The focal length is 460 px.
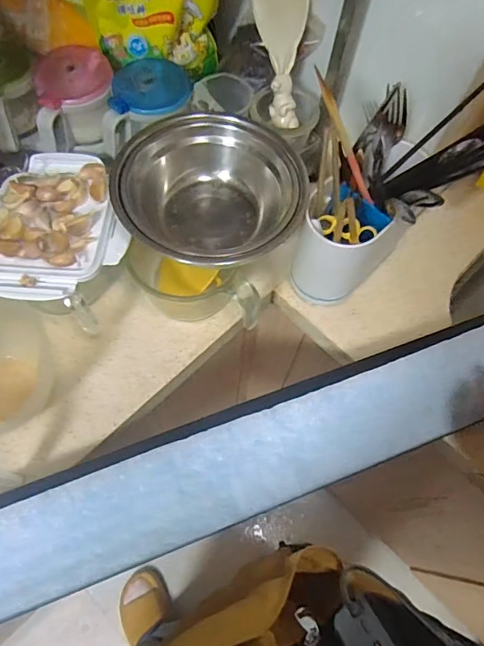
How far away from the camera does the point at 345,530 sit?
1.231 metres

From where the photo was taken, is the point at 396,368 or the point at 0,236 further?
the point at 396,368

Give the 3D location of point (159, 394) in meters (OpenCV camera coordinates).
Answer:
(-0.094, 0.081, 0.528)

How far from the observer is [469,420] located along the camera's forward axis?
1.673ft

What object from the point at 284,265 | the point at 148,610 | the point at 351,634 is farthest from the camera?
the point at 148,610

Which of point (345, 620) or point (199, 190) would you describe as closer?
point (345, 620)

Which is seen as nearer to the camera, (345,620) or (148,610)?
(345,620)

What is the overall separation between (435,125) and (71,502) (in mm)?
534

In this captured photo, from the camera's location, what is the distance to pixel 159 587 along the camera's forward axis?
1.124 m

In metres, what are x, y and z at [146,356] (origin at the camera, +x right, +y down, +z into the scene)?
(-0.111, 0.039, 0.539)

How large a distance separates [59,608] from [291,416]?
1.005m

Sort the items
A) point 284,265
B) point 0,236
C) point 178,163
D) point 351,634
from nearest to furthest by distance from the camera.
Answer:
1. point 351,634
2. point 0,236
3. point 178,163
4. point 284,265

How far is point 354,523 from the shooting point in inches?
48.43

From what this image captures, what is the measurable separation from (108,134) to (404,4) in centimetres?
32.5

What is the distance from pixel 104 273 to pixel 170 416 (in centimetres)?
36.7

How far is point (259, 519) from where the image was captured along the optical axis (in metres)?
1.233

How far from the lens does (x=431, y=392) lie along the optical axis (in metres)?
0.531

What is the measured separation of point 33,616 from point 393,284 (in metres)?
1.162

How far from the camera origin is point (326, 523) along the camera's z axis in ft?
4.077

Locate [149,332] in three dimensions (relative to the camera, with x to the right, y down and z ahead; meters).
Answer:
(-0.109, 0.011, 0.547)

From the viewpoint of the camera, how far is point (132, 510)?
17.95 inches

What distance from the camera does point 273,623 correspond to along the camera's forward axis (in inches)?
14.57

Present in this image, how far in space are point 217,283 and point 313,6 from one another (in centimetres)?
31.6
